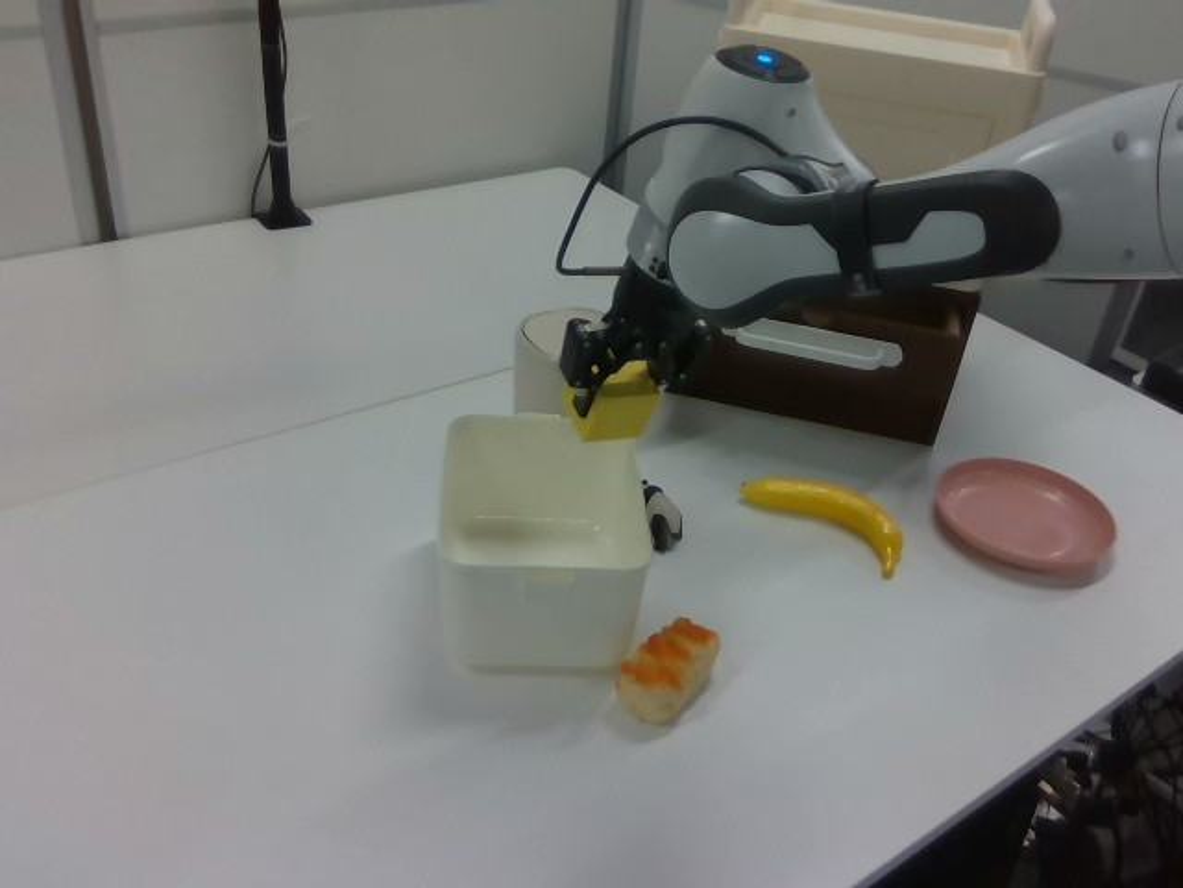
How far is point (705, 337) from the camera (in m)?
0.996
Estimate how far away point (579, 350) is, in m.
0.946
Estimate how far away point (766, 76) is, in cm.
77.9
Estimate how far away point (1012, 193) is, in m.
0.625
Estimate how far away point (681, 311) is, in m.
0.918
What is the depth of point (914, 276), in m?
0.671
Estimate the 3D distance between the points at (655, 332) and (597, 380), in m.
0.081
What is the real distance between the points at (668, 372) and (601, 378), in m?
0.067
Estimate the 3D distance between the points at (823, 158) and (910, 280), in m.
0.153
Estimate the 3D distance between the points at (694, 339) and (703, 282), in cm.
26.0
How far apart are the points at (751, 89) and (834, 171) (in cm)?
8.0
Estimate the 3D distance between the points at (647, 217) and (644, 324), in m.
0.094
